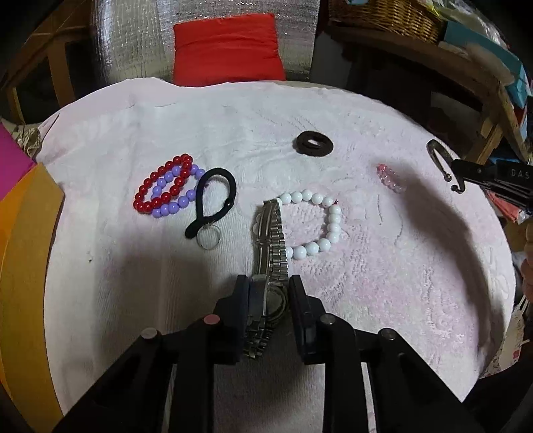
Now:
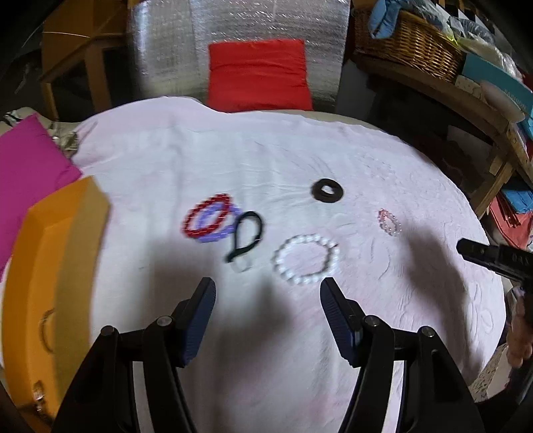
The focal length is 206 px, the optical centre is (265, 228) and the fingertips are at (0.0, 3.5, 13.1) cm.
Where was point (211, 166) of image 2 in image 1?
[171, 132]
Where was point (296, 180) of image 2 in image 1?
[273, 136]
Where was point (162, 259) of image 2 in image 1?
[110, 247]
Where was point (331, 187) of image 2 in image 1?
[318, 141]
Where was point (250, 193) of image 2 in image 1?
[216, 153]
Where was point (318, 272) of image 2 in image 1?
[316, 240]
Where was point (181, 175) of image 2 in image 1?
[136, 147]
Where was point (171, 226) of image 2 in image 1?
[122, 204]
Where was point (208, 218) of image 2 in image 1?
[164, 186]
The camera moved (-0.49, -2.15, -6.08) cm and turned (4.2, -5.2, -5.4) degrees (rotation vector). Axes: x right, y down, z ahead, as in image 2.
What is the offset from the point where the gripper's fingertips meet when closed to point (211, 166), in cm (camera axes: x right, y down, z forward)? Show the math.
Same point in image 1: (171, 132)
Lens distortion: too large to triangulate
Depth ≈ 32.4 cm
Right of the camera ≈ -9.1 cm
Down from the camera ≈ -10.4 cm
From the fingertips = (right, down, depth) − fingertips = (-9.1, -10.4, 32.4) − (0.0, 3.5, 13.1) = (-9.1, -13.9, 19.3) cm
Between the fingers? no
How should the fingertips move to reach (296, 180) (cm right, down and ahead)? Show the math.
Same point in image 1: (273, 136)
Lens distortion: too large to triangulate
Depth ≈ 29.8 cm
Right of the camera ≈ 4.5 cm
Down from the camera ≈ -7.2 cm
From the fingertips = (right, down, depth) − fingertips = (4.5, -7.2, 29.8) − (0.0, 3.5, 13.1) = (4.5, -10.7, 16.7) cm
Between the fingers? no
